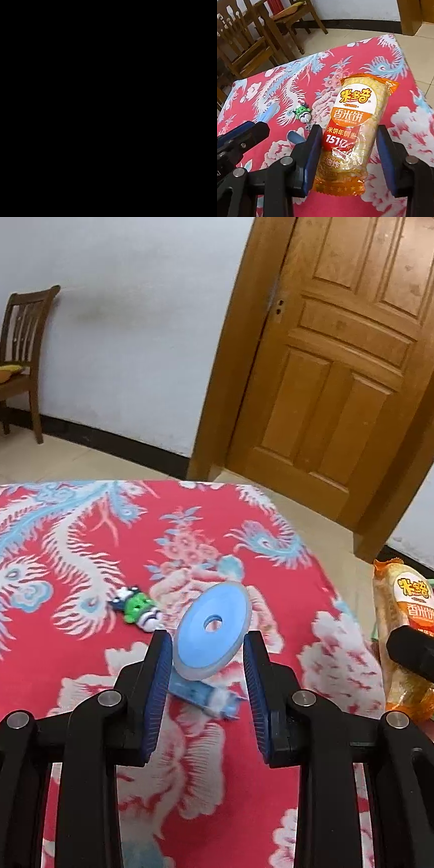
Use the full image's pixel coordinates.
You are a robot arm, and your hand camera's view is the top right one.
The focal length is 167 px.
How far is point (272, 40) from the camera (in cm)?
131.3
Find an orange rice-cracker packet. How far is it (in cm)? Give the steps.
Location: (355, 124)
Opposite edges: (326, 127), (374, 142)
Apparent size = √((374 - 326)² + (142 - 127)²) = 50 px
Real size ≈ 3.6 cm
Distance = focal length × real size / apparent size = 167 × 3.6 / 50 = 12.0 cm
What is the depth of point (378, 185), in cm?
17.6
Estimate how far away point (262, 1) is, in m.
1.03
